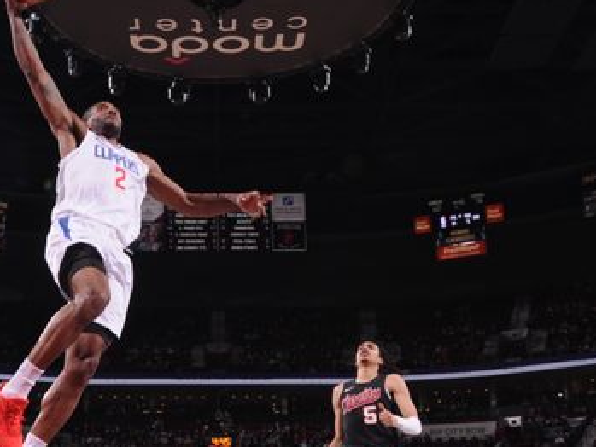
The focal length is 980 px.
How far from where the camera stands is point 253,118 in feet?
94.6

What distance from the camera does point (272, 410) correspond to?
34.4m

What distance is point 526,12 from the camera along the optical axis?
2155 centimetres

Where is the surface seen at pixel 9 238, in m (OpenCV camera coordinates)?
(-10.31, 0.52, 34.16)

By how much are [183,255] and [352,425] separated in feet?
92.5

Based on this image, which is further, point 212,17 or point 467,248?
point 467,248

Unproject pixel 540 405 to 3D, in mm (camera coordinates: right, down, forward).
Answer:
(7756, 5883, 32801)

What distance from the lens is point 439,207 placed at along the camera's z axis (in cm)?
3200

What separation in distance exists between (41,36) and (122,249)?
8297 millimetres

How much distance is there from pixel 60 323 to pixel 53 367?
2716 cm

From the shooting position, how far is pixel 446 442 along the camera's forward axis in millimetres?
31852

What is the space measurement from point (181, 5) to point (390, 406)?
6593mm

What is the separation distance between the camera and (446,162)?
33907mm

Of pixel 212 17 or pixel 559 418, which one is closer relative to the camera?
pixel 212 17

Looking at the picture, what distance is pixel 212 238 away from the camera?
28.8m

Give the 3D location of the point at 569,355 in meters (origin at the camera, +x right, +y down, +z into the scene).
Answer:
(8.23, 4.06, 31.20)

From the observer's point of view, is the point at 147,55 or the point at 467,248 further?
the point at 467,248

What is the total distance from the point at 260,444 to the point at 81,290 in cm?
2729

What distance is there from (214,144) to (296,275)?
25.0 ft

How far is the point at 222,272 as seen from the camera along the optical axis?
36.0 meters

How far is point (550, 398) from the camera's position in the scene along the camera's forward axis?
33213 millimetres
